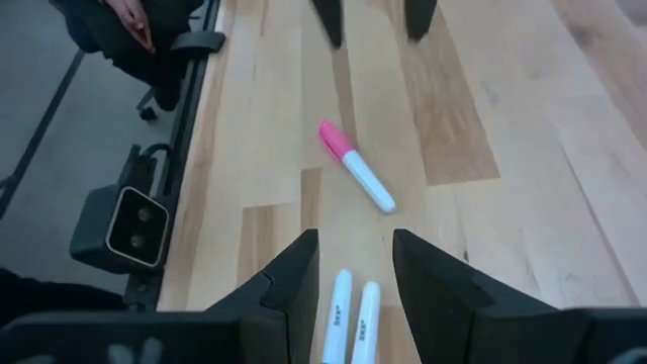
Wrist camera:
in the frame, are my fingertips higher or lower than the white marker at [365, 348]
higher
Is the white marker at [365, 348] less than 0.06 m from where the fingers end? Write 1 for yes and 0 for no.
0
